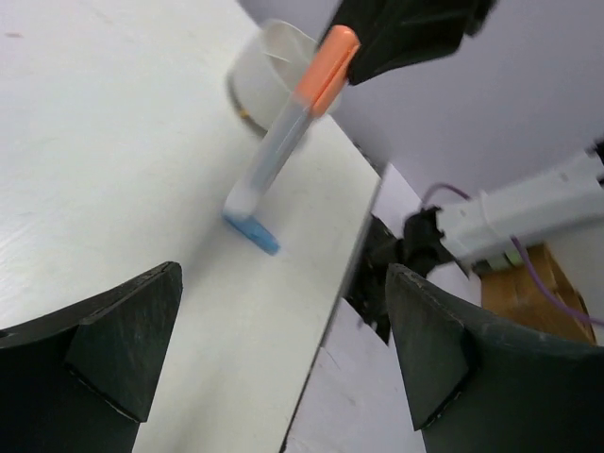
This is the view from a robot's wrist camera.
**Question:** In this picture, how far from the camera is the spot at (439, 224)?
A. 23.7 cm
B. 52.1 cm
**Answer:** B.

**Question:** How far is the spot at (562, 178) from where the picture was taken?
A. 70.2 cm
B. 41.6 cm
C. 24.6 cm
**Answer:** B.

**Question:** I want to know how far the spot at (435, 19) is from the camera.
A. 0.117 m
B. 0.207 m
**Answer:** B.

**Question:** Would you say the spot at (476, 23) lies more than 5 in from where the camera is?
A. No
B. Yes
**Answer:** B.

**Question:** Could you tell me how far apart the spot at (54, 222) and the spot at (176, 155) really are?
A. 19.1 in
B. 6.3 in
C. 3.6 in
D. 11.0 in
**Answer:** B.

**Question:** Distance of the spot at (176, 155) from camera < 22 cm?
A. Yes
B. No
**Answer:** B.

